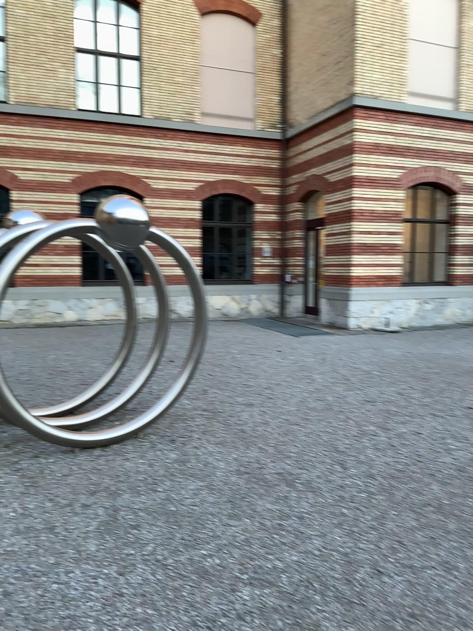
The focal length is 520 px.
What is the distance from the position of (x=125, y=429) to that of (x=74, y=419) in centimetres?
49

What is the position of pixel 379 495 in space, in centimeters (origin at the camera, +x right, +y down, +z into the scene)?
(100, 130, 364)

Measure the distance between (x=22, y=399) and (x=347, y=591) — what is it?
139 inches

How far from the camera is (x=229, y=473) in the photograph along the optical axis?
13.1 ft

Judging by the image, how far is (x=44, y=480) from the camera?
12.5ft

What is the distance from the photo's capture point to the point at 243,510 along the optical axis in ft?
11.2

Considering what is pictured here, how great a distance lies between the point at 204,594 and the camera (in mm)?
2562

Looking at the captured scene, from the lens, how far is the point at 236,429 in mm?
4930

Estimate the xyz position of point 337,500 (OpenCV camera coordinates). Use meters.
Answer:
(0.69, 1.30, 3.56)

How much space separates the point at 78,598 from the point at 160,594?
1.27 ft

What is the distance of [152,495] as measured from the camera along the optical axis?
3604mm

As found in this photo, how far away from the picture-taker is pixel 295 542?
303 cm

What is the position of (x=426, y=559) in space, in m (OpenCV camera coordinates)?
(1.05, 1.38, 2.88)

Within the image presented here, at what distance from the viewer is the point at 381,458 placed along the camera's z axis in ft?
14.0

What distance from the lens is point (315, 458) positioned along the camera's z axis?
428cm
